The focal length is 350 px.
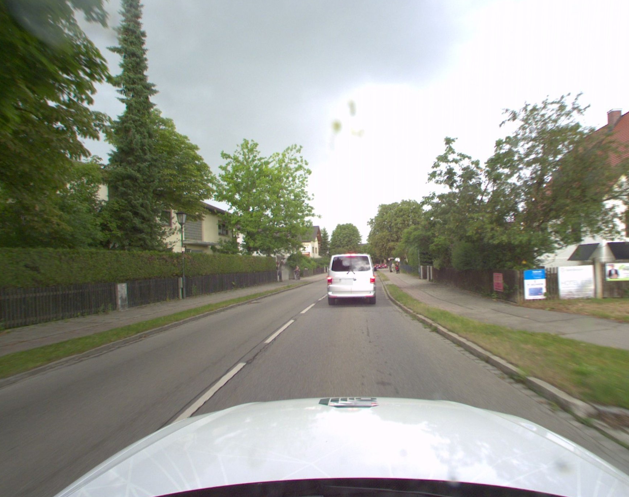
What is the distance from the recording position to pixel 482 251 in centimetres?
1327

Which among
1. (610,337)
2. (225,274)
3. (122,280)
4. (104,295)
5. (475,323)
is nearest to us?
(610,337)

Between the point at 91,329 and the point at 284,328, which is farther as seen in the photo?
the point at 91,329

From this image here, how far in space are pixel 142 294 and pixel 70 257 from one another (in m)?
3.70

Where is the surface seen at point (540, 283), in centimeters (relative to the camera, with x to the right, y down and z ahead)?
(669, 103, 988)

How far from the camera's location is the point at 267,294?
19491 millimetres

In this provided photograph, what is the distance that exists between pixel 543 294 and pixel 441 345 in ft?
18.9

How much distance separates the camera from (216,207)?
118ft

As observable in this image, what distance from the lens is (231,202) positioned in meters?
32.6

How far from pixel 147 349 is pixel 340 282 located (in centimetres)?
697

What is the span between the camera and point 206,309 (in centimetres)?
1310

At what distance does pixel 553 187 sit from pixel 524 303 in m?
3.27

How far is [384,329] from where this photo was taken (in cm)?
799

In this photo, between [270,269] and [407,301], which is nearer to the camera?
[407,301]

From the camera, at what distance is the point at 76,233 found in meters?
12.8

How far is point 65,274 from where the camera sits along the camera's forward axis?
11.4 metres

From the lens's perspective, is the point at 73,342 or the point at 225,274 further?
the point at 225,274

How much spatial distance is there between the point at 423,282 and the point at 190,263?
48.6 feet

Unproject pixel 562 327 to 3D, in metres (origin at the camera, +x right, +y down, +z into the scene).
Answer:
(4.96, 1.57, 6.60)

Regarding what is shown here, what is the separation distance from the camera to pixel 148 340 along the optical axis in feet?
28.1

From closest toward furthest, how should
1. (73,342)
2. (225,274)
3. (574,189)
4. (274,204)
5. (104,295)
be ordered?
(73,342) < (574,189) < (104,295) < (225,274) < (274,204)

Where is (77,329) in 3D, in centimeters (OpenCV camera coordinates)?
(-630, 215, 993)

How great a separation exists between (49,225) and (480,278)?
47.9 ft
